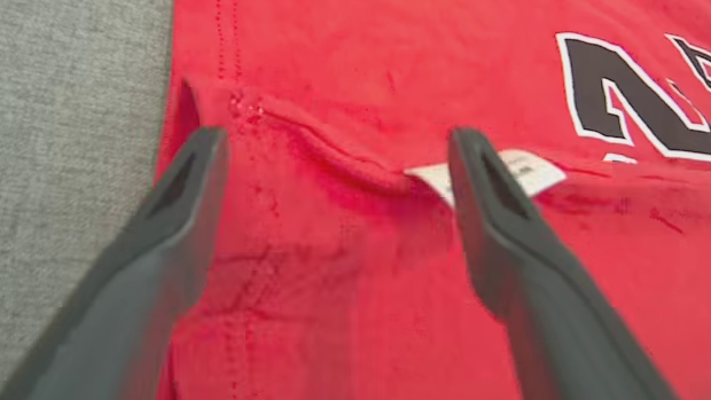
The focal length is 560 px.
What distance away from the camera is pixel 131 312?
0.228 feet

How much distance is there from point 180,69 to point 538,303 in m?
0.098

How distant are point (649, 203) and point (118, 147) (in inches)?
6.77

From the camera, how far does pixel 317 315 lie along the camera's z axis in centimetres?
13.9

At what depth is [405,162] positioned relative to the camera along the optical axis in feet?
0.507

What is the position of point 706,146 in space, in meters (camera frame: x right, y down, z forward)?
(0.137, -0.021, 0.224)

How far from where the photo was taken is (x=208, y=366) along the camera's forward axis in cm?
12.3

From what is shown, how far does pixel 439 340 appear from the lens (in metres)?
0.152

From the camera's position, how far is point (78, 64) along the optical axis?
0.409 feet

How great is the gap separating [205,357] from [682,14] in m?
0.253

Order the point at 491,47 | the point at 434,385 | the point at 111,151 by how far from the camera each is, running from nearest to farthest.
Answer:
the point at 111,151
the point at 434,385
the point at 491,47

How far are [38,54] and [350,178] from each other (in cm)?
8.0

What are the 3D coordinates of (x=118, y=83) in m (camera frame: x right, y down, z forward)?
(-0.056, -0.028, 0.128)

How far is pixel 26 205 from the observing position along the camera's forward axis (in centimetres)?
11.4

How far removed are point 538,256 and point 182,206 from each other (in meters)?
0.050

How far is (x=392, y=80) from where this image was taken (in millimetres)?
164

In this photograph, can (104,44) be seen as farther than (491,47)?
No

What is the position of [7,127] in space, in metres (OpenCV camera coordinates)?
(-0.075, -0.015, 0.115)

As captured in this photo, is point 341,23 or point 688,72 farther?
point 688,72

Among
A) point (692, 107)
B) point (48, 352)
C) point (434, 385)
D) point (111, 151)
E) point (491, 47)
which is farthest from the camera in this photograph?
point (692, 107)

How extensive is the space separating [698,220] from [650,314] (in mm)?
48

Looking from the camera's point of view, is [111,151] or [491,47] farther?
[491,47]

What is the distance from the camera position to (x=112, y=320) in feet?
0.223
